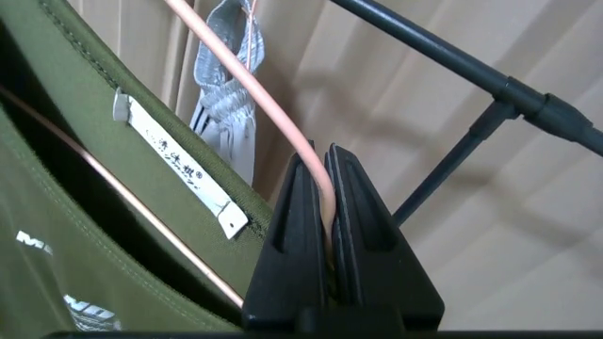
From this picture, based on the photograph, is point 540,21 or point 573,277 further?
point 573,277

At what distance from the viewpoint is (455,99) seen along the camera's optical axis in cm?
54.7

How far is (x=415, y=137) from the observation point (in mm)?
615

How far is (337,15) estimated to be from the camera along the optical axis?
1.813 feet

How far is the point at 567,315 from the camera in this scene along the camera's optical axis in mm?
693

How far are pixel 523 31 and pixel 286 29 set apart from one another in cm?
39.3

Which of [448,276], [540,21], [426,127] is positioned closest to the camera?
[540,21]

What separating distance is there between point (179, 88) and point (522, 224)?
2.817 feet

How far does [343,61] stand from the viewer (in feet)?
1.944

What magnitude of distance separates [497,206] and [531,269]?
19.0 cm

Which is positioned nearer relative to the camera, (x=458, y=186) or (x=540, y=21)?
(x=540, y=21)

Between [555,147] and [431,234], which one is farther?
[431,234]

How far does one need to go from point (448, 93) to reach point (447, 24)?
0.118 m

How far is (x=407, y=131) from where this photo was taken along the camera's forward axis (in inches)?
24.24

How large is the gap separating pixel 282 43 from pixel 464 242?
0.606 meters

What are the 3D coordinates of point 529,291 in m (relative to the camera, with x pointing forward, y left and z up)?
(0.719, -0.542, -0.285)

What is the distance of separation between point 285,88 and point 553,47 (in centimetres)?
46.9

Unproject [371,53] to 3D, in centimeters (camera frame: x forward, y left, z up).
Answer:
(56.1, -13.2, 21.6)

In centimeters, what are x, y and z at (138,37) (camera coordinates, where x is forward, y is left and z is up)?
(70.8, 37.6, 31.3)

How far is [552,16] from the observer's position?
432 mm

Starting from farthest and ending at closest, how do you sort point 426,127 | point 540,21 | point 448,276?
point 448,276 → point 426,127 → point 540,21

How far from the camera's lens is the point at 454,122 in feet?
1.871

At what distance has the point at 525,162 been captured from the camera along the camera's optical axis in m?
0.566
